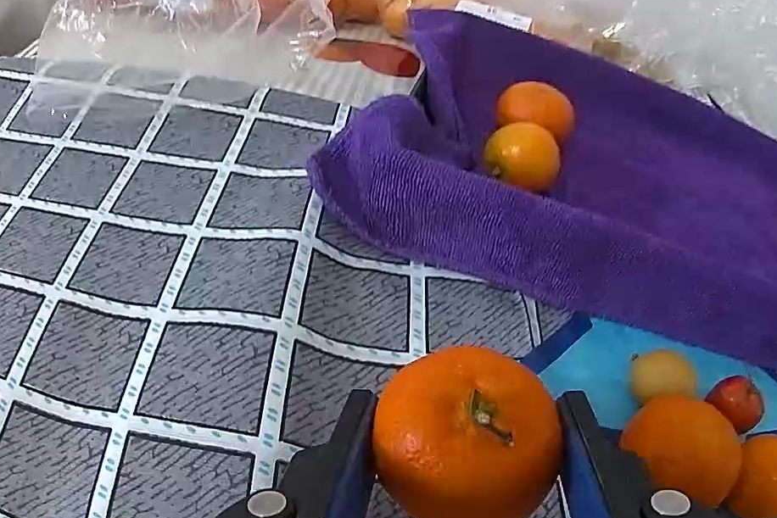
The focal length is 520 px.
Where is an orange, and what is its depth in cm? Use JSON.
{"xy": [467, 426], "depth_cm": 9.6}
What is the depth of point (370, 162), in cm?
17.9
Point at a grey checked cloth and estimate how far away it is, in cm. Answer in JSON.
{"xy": [58, 327], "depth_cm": 12.6}
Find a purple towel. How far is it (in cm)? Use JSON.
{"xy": [722, 216], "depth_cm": 28.6}
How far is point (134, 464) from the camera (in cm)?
10.8
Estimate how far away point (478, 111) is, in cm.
28.1
